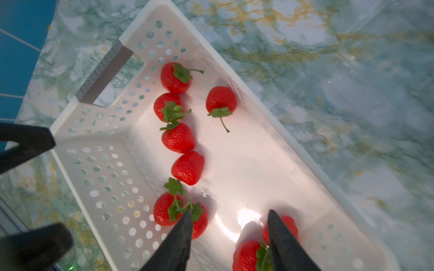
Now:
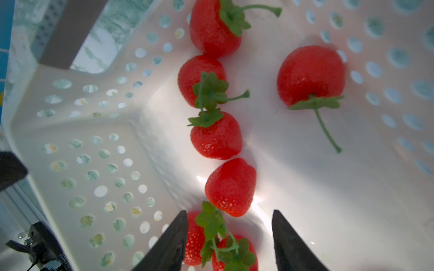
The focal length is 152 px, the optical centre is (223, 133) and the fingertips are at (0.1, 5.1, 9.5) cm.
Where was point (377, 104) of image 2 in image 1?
[257, 116]
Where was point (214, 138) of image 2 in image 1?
[174, 137]
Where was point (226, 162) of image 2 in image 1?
[184, 154]
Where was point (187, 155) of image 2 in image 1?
[160, 156]
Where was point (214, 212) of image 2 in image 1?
[176, 182]
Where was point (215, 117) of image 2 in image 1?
[175, 125]
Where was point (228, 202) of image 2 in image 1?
[184, 175]
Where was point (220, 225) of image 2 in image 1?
[180, 189]
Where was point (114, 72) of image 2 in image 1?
[116, 105]
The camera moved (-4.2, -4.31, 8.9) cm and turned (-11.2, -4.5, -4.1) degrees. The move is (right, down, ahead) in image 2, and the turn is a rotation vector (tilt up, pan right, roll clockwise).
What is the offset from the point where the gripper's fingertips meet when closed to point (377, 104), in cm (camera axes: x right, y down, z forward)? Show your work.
Match in image 1: (257, 116)
Lens distortion: small
With the camera's turn undone = (257, 116) rotated by (11.2, 4.5, 4.1) degrees = (274, 87)
Shift in x = 274 - 377 = -103 px
Pixels from centre = 274 - 223 = 51 px
Depth = (focal length × move right - pixels from centre × move ahead) / shift = (152 × (-4.2) - 51 × 8.9) / (-103) = (-638.4 - 453.9) / (-103) = -1092.3 / (-103) = 10.6 cm
Right of the camera ≈ 10.8 cm
Down from the camera ≈ -1.8 cm
Offset = (right, down, depth) - fingertips = (10.8, -1.8, 10.6) - (0.1, 5.1, 9.5) = (10.7, -6.9, 1.1) cm
If I closed now, would that point be between the fingertips? no
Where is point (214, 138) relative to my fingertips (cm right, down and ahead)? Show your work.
Match in image 1: (174, 137)
Lens distortion: small
With the camera's turn undone = (174, 137) rotated by (11.2, 4.5, 4.1) degrees = (187, 104)
Shift in y = 104 - 138 = -34 px
Pixels from centre = 104 - 133 = -29 px
Depth = (focal length × move down - pixels from centre × move ahead) / shift = (152 × (-4.31) - (-29) × 8.9) / (-34) = (-655.12 - (-258.1)) / (-34) = -397.02 / (-34) = 11.7 cm
Right of the camera = (x - centre x) × depth / focal length = (214 - 223) × 11.7 / 152 = -0.7 cm
Down from the camera = (y - centre y) × depth / focal length = (138 - 133) × 11.7 / 152 = 0.4 cm
Offset = (right, down, depth) - fingertips = (-0.7, 0.4, 11.7) - (0.1, 5.1, 9.5) = (-0.8, -4.7, 2.2) cm
If I closed now, would that point be between the fingertips? no
